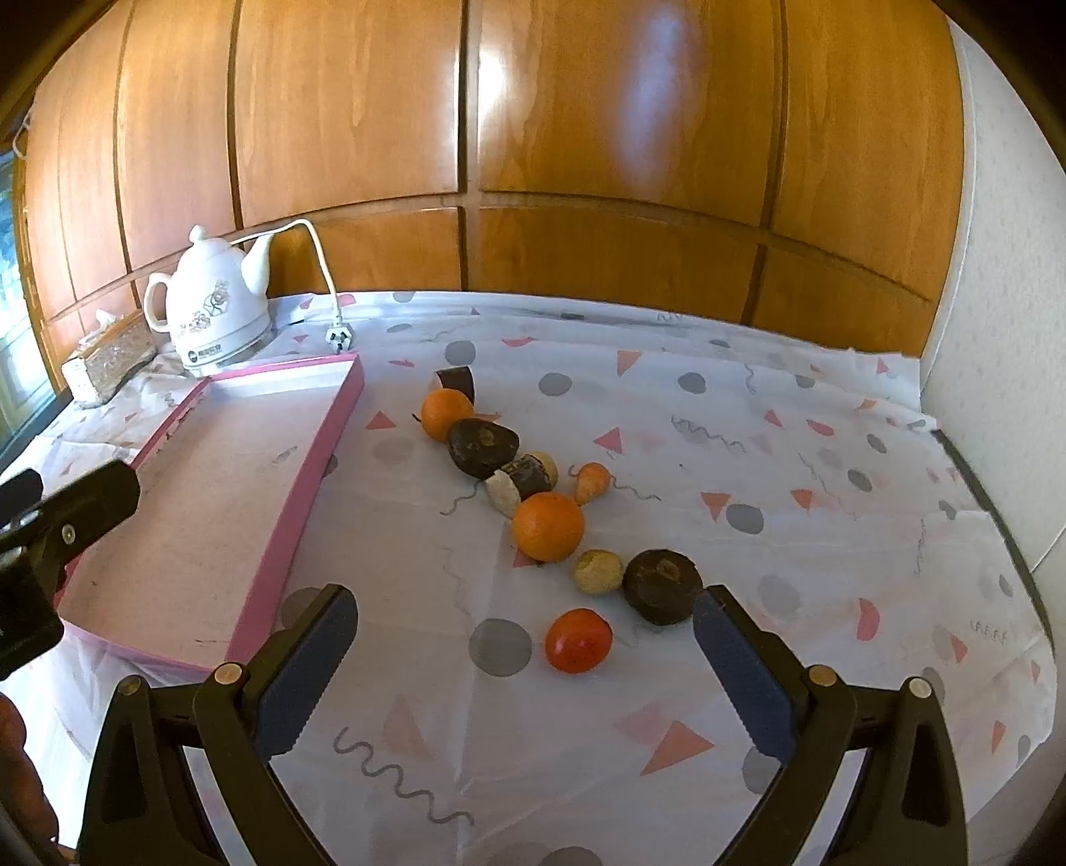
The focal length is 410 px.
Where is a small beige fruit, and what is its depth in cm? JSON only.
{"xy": [598, 571], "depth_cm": 19.8}
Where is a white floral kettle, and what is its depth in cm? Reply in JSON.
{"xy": [214, 314], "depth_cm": 37.3}
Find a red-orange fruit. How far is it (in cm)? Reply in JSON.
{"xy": [578, 640], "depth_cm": 16.5}
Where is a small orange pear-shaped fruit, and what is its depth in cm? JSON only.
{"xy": [591, 481], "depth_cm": 24.8}
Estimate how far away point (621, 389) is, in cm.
37.0
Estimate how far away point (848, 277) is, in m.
0.403
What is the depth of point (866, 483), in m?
0.283
